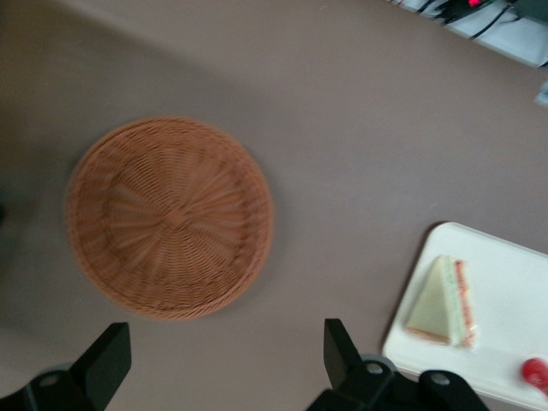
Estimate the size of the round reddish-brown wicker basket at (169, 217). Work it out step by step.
True span ≈ 29.0 cm
Edges: (68, 218), (272, 218)
Span in the image = 272 − 68 = 204 px
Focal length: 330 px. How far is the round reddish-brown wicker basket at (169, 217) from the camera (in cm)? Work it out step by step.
Depth = focal length × true span / span in the image = 330 × 29.0 / 204 = 46.9 cm
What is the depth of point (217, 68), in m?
0.502
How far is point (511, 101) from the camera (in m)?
0.529
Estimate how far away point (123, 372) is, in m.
0.138
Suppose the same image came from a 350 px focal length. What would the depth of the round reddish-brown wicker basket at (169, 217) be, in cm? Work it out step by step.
Depth = focal length × true span / span in the image = 350 × 29.0 / 204 = 49.8 cm
